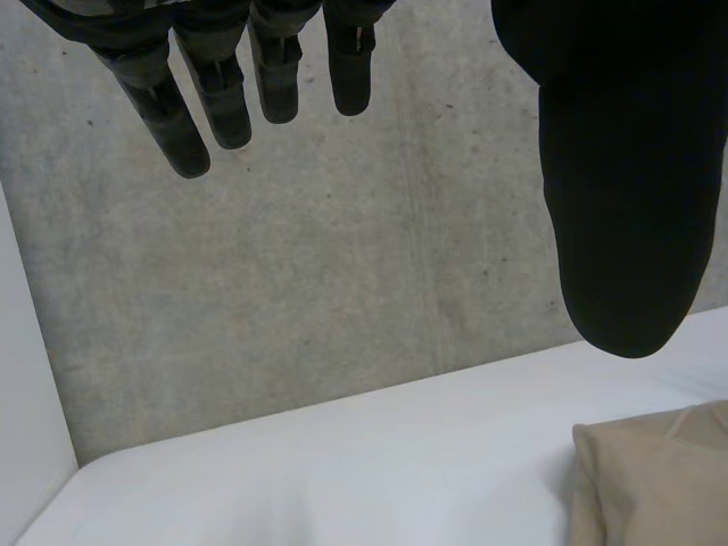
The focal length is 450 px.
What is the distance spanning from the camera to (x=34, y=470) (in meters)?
0.544

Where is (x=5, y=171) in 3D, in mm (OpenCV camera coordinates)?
(-486, -143, 598)

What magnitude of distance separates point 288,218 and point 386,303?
0.661 ft

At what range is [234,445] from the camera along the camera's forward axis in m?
0.612

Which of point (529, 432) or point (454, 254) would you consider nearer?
point (529, 432)

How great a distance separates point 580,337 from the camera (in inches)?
30.76

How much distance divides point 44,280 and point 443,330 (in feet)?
1.952

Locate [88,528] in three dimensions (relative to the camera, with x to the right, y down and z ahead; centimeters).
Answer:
(-30.1, 27.3, 48.0)

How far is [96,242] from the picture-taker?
0.627 meters

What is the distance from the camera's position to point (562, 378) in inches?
25.27

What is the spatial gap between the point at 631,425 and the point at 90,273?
68.5cm

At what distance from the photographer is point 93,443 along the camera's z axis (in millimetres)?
653

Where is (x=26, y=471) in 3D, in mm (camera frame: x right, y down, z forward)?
(-405, 233, 529)

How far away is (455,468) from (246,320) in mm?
370

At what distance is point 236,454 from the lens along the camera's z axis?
58.5 cm

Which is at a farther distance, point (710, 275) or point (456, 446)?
point (710, 275)

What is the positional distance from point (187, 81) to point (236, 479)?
0.535 meters

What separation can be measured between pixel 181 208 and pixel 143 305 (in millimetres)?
151

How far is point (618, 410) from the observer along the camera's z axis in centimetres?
52.5

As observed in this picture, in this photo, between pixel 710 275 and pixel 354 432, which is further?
pixel 710 275

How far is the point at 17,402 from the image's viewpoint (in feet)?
1.776
